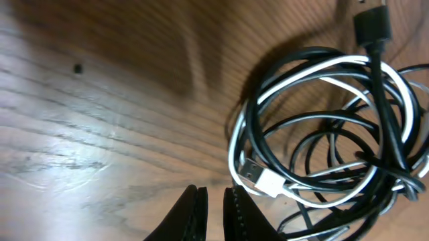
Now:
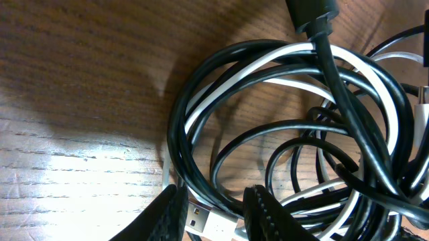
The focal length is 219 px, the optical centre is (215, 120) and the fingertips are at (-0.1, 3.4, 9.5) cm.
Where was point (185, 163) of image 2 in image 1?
[256, 123]
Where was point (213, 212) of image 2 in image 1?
[267, 169]
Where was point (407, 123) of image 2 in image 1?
[417, 124]
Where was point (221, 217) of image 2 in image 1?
[274, 173]
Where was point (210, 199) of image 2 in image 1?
[265, 159]
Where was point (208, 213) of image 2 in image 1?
[262, 169]
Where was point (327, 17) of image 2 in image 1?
[384, 41]
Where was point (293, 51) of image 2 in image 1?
[352, 60]
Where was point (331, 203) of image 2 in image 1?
[353, 175]
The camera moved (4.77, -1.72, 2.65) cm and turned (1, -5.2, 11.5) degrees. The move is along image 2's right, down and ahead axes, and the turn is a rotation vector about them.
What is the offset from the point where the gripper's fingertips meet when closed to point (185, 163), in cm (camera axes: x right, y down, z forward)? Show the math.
Same point in image 1: (256, 123)
Lens distortion: small
Without the rotation = (256, 123) rotated by (-1, 5.2, -11.5) degrees = (277, 116)
Shift in x = 277 - 185 = 92 px
Pixels from centre = 277 - 215 = 62 px
Depth = (focal length * move right - pixels from centre * move ahead) / shift = (219 * 4.77 - 62 * 2.65) / 92 = (1044.63 - 164.3) / 92 = 880.33 / 92 = 9.6 cm
Right of the camera = (x - centre x) * depth / focal length = (185 - 215) * 9.6 / 219 = -1.3 cm
Down from the camera = (y - centre y) * depth / focal length = (163 - 120) * 9.6 / 219 = 1.9 cm
Offset = (right, down, depth) - fingertips = (-1.3, 1.9, 9.6) - (-0.1, 3.4, 9.5) = (-1.2, -1.5, 0.1) cm
Is that point where the fingertips would close? maybe
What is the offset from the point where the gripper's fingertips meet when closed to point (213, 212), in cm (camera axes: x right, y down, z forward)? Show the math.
Same point in image 1: (267, 169)
Lens distortion: small
Without the rotation = (267, 169) rotated by (-1, 5.2, -11.5) degrees = (298, 161)
Shift in x = 298 - 213 = 85 px
Pixels from centre = 298 - 215 = 83 px
Depth = (focal length * move right - pixels from centre * move ahead) / shift = (219 * 4.77 - 83 * 2.65) / 85 = (1044.63 - 219.95) / 85 = 824.68 / 85 = 9.7 cm
Right of the camera = (x - centre x) * depth / focal length = (213 - 215) * 9.7 / 219 = -0.1 cm
Down from the camera = (y - centre y) * depth / focal length = (212 - 120) * 9.7 / 219 = 4.1 cm
Offset = (right, down, depth) - fingertips = (-0.1, 4.1, 9.7) - (-0.1, 3.4, 9.5) = (0.0, 0.7, 0.2) cm
Is that point where the fingertips would close? yes
